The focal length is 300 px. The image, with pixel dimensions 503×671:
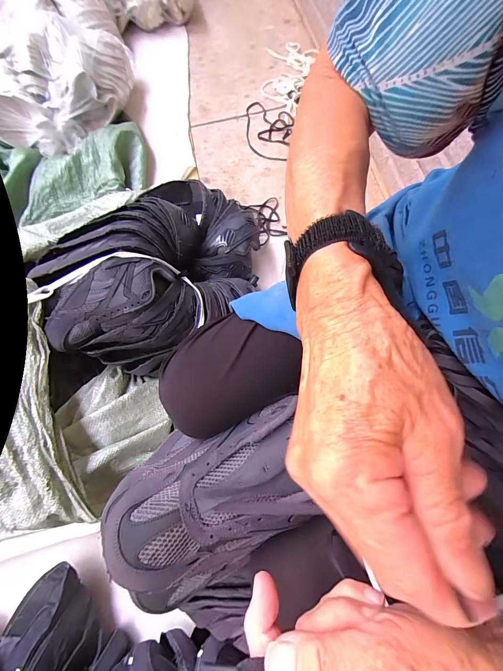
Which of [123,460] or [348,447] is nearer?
[348,447]

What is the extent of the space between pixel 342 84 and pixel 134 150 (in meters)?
0.923

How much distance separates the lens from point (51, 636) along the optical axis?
18.72 inches

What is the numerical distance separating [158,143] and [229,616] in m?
1.242

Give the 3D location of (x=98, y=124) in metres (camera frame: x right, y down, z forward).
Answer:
(-0.501, -0.693, 0.972)

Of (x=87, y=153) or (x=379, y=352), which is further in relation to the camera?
(x=87, y=153)

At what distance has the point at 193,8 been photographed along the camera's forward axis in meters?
1.229

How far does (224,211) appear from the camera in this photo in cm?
70.3

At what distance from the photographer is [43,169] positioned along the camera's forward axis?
0.906m

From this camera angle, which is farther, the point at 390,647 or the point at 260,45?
the point at 260,45

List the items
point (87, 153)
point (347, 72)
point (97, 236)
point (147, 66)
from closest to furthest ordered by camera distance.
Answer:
point (347, 72), point (97, 236), point (87, 153), point (147, 66)

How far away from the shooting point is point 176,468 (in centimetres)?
28.6

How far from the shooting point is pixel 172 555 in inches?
9.53

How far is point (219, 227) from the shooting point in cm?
69.6

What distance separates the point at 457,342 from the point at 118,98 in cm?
120.5

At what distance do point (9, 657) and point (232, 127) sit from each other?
143.0 cm

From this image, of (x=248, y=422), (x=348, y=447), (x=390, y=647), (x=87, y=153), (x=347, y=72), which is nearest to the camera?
(x=348, y=447)

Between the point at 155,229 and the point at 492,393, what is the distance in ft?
1.944

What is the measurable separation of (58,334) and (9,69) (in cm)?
94.9

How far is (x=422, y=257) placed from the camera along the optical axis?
0.267m

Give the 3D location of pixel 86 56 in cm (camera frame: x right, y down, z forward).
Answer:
(-50.1, -84.5, 89.7)

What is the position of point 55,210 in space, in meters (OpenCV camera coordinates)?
(-0.585, -0.372, 0.882)

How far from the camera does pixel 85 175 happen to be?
2.967 ft
